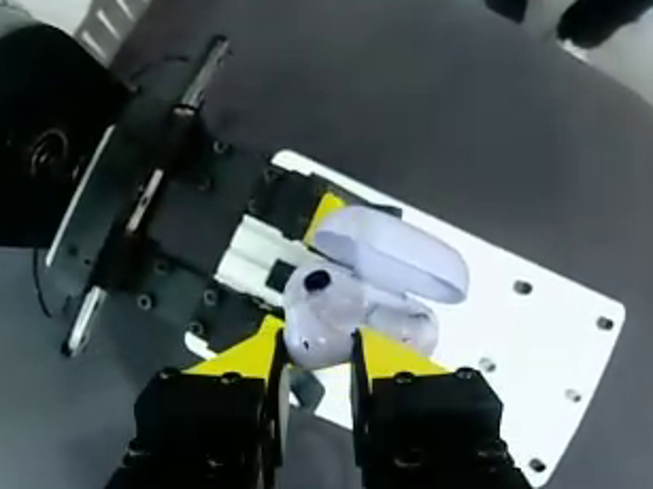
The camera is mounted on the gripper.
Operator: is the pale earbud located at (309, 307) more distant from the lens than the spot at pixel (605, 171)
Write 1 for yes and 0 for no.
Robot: 0
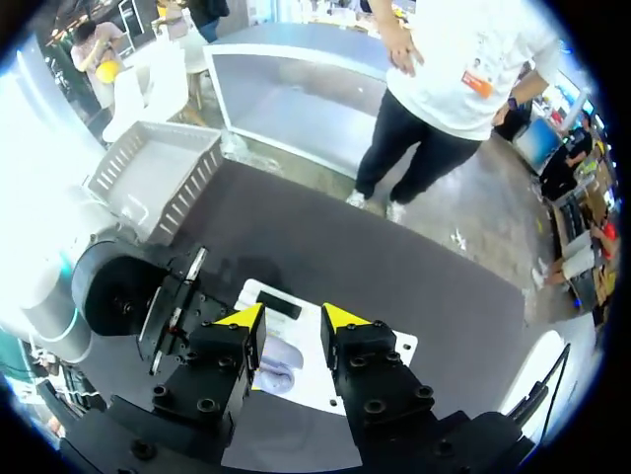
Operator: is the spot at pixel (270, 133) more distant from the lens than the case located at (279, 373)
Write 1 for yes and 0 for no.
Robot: 1
